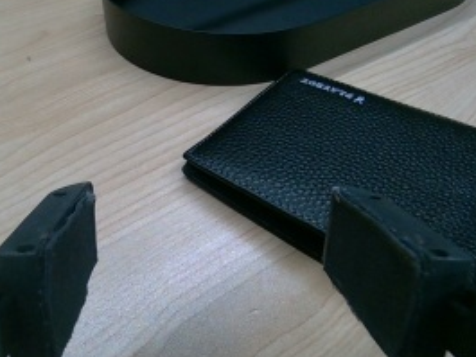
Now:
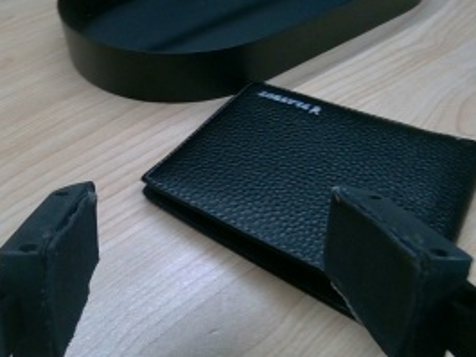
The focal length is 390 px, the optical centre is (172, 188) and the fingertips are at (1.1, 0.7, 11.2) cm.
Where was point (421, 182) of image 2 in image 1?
[470, 176]
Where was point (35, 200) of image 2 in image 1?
[71, 172]
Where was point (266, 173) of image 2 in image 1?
[311, 157]
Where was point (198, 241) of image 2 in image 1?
[238, 221]
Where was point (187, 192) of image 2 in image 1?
[231, 171]
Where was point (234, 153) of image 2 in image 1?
[277, 136]
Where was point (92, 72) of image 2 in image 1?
[130, 49]
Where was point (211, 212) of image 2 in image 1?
[255, 192]
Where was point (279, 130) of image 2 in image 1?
[323, 117]
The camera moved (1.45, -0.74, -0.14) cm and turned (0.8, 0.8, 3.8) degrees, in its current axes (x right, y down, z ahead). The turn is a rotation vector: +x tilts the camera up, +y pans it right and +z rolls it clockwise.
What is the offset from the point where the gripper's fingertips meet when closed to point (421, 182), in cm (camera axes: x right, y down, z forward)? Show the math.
In image 1: (470, 176)
Lens distortion: small
Corrected for the turn = (470, 176) rotated by (-0.8, -0.8, -3.8) degrees = (460, 162)
Disparity in x = 460 − 421 = 39 px
Pixels from centre = 460 − 172 = 288 px
Depth = (focal length × move right − pixels from centre × move ahead) ÷ disparity = (390 × 1.45 − 288 × (-0.14)) ÷ 39 = (565.5 − (-40.32)) ÷ 39 = 605.82 ÷ 39 = 15.5 cm
Right of the camera = (x − centre x) × depth ÷ focal length = (421 − 172) × 15.5 ÷ 390 = 9.9 cm
Down from the camera = (y − centre y) × depth ÷ focal length = (182 − 188) × 15.5 ÷ 390 = -0.2 cm
From the fingertips = (right, down, depth) − fingertips = (9.9, -0.2, 15.5) − (1.1, 0.7, 11.2) = (8.8, -0.9, 4.3) cm
Between the fingers? no
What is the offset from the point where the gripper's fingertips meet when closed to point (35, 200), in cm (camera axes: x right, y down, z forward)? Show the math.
In image 1: (71, 172)
Lens distortion: small
Corrected for the turn = (71, 172) rotated by (-0.8, -0.8, -3.8) degrees = (65, 184)
Disparity in x = 65 − 35 = 30 px
Pixels from centre = 65 − 172 = -107 px
Depth = (focal length × move right − pixels from centre × move ahead) ÷ disparity = (390 × 1.45 − (-107) × (-0.14)) ÷ 30 = (565.5 − 14.98) ÷ 30 = 550.52 ÷ 30 = 18.4 cm
Right of the camera = (x − centre x) × depth ÷ focal length = (35 − 172) × 18.4 ÷ 390 = -6.5 cm
Down from the camera = (y − centre y) × depth ÷ focal length = (200 − 188) × 18.4 ÷ 390 = 0.6 cm
From the fingertips = (right, down, depth) − fingertips = (-6.5, 0.6, 18.4) − (1.1, 0.7, 11.2) = (-7.6, -0.1, 7.2) cm
Between the fingers? no
